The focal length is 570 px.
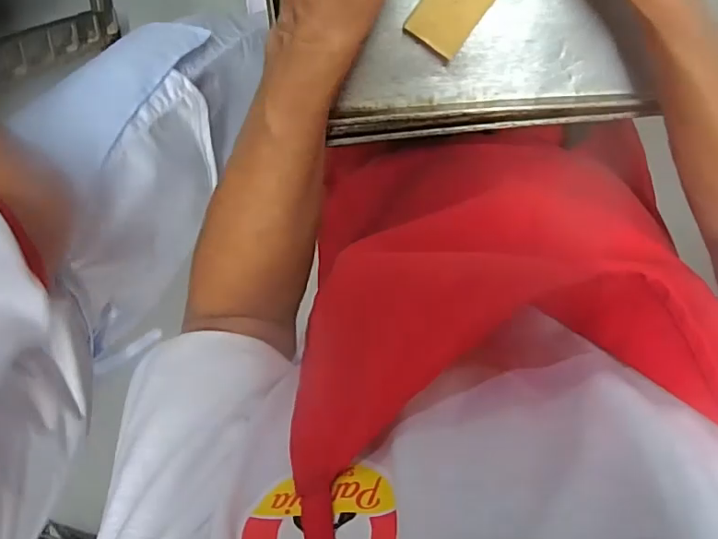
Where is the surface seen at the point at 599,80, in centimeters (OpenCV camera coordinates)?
(17.7, -13.5, 37.4)

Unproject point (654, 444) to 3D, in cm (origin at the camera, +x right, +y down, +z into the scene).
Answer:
(11.4, 7.4, 19.6)

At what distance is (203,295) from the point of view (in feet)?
1.216

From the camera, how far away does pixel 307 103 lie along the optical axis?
302 millimetres

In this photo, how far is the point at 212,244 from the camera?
364mm

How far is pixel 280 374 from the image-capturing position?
0.311 meters

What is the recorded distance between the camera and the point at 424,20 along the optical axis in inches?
13.83

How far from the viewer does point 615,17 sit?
348mm

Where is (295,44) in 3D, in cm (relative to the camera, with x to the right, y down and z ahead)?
(-3.5, -11.9, 28.6)

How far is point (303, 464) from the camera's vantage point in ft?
0.773

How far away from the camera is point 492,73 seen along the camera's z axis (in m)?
0.370

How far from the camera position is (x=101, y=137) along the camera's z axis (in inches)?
18.18
